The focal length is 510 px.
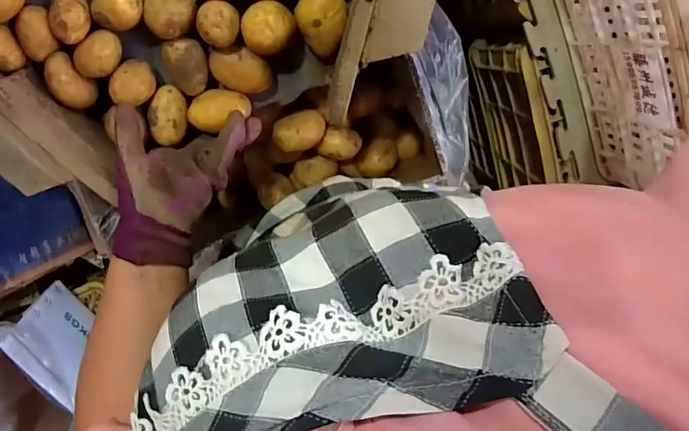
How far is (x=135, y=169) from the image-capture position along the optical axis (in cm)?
38.7

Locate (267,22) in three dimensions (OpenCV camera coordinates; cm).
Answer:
(-6.5, -16.0, 40.2)

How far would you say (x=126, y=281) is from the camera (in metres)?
0.37

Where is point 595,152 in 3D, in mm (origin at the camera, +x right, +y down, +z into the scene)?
(371, -87, 689)

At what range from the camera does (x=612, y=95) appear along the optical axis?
591 mm

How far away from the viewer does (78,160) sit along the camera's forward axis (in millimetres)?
389

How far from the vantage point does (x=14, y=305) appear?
113.1cm

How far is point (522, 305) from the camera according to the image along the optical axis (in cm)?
21.0

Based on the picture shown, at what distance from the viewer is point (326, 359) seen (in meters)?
0.21

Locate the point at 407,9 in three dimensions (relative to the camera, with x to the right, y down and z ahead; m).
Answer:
(0.044, -0.146, 0.340)

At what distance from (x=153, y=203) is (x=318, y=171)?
251mm

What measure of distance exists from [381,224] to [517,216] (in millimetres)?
71

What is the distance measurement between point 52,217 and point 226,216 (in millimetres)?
490

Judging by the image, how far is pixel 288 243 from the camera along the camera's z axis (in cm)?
29.2

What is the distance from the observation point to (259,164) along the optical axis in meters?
0.61
